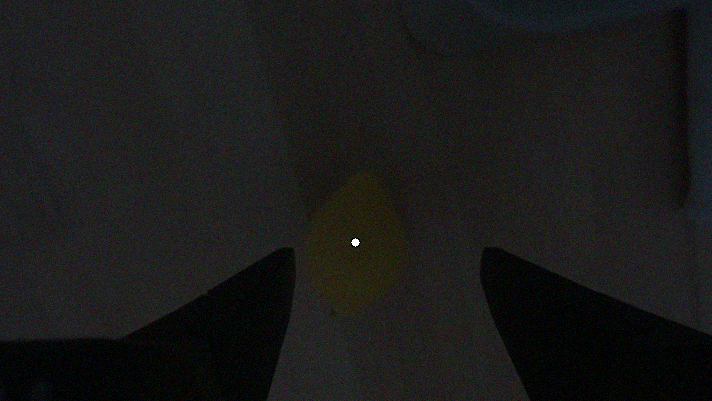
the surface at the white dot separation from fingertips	3 cm
